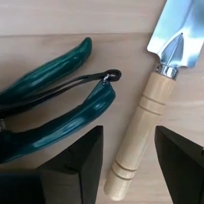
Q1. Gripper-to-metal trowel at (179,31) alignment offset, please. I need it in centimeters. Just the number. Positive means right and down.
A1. (3.2, -5.9)

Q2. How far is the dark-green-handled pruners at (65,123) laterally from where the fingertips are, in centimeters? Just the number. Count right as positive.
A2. -3.9

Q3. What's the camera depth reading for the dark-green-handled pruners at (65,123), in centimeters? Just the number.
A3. 11.1

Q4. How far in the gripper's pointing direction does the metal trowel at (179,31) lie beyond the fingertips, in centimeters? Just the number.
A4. 2.9

